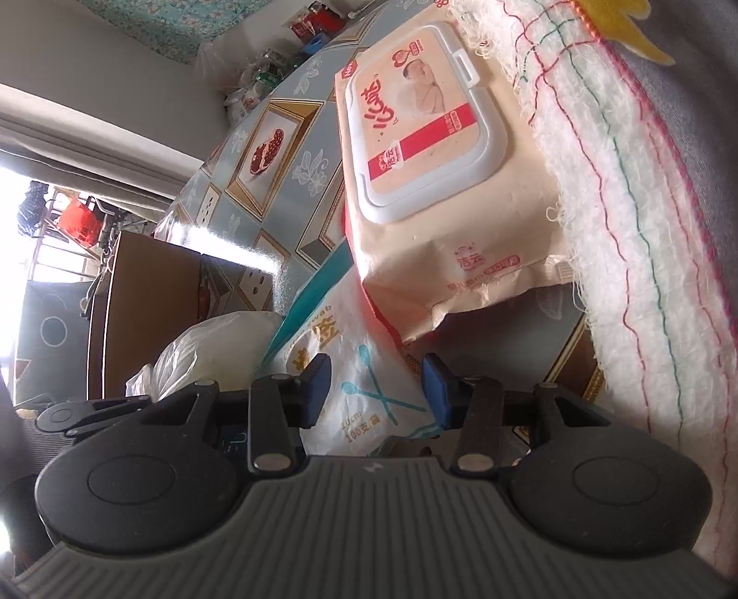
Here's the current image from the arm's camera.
In this image, the depth of the cardboard box at pixel (134,314) is roughly 0.32 metres.
The distance between the lens and the cotton swab bag at pixel (365,392) is 0.14 metres.
The cotton swab bag at pixel (365,392) and the cardboard box at pixel (134,314) are 0.31 metres apart.
Point (169,62) has a depth from the camera of 1.28 metres.
Comparing point (222,330) with point (502,79), the nearer to the camera is point (502,79).
Point (129,121) lies at roughly 1.12 metres from the camera.
From the viewpoint of this photo, point (241,220) is 0.35 metres away.
From where the picture was taken, point (122,186) is about 1.31 metres away.
